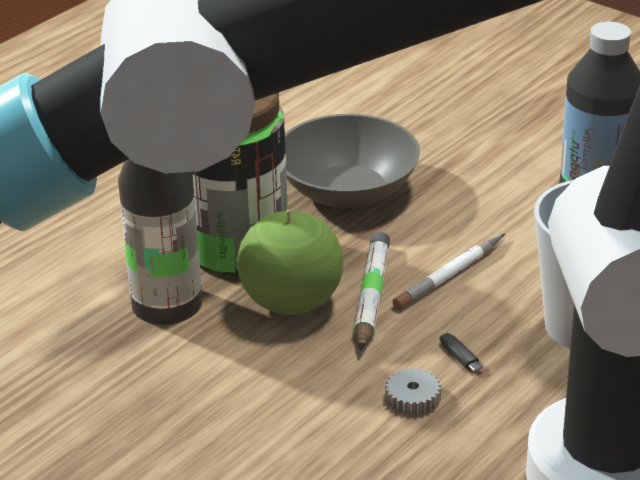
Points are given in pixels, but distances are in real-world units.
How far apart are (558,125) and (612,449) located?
0.473m

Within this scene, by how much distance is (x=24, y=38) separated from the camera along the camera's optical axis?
1564mm

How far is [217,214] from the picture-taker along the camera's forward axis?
1.210 meters

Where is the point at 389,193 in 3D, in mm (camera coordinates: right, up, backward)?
(55, 37, -1294)

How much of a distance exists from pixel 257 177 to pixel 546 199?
0.209 m

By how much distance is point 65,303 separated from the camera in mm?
1221

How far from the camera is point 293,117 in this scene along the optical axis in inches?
56.46

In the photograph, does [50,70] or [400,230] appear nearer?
[400,230]

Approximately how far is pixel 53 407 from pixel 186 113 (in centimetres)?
36.2

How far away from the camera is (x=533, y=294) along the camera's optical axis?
1218 mm

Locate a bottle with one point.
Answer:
(160, 243)

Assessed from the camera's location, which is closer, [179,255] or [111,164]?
[111,164]

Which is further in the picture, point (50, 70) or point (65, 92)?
point (50, 70)

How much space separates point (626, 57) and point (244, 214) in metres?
0.317

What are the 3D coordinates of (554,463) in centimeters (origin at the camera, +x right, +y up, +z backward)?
(14.5, -13.8, -101.8)

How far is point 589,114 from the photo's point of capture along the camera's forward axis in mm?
1265

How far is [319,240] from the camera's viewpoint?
3.838ft

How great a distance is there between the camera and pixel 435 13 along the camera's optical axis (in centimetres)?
82.3

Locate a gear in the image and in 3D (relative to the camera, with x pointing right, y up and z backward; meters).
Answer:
(413, 391), at (0.063, -0.103, -1.115)
